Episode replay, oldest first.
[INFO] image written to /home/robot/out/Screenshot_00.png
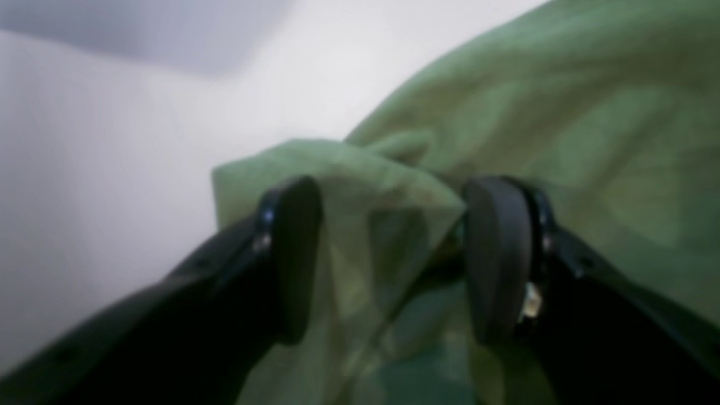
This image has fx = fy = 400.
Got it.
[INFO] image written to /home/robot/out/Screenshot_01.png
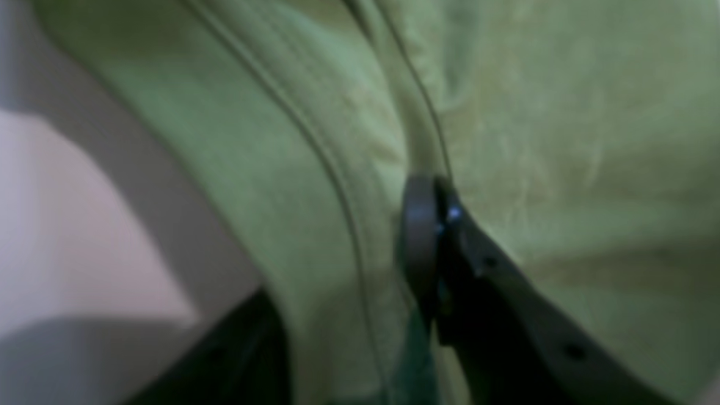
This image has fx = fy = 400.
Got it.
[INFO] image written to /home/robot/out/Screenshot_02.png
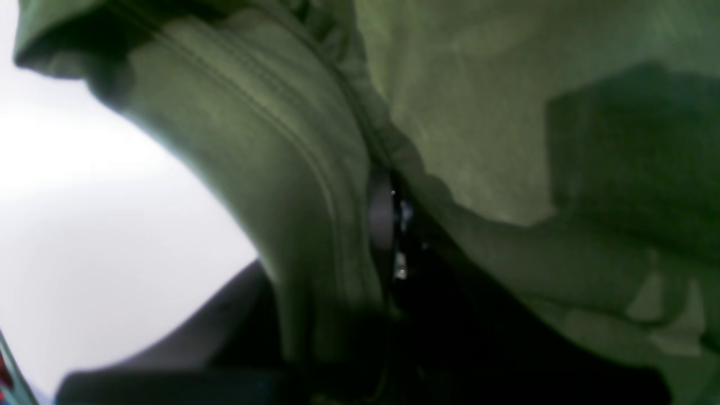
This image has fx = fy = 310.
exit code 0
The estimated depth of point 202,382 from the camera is four centimetres.
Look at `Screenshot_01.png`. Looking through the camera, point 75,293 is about ten centimetres away.
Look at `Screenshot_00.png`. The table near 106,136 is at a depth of seventeen centimetres.
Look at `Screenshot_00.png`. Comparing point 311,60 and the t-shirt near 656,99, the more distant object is point 311,60.
